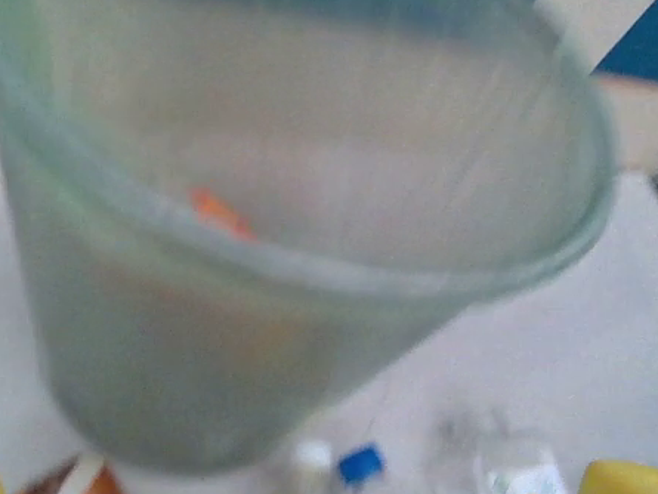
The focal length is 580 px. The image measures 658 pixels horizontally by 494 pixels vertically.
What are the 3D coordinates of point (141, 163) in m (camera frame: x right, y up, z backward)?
(-0.126, 0.056, -0.383)

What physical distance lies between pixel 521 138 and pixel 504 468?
238 mm

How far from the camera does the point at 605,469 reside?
3.47 inches

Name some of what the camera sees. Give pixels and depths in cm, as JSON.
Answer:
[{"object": "bin", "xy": [253, 249], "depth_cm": 14.4}]

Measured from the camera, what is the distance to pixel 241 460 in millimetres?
360

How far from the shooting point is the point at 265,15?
346mm

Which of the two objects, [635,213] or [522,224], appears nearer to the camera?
[522,224]

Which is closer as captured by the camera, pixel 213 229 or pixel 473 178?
pixel 213 229

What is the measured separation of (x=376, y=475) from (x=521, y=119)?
24.3 centimetres

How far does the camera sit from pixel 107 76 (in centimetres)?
31.6

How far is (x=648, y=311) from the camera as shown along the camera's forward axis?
65.3cm

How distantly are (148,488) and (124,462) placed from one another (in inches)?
0.94

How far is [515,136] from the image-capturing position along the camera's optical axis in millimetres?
291

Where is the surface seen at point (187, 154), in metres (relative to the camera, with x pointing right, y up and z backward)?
(-0.101, 0.065, -0.407)

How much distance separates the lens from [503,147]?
0.30m

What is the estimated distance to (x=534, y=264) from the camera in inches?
7.27

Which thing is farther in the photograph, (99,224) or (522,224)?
(522,224)

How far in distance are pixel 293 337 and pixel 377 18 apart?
0.23 metres
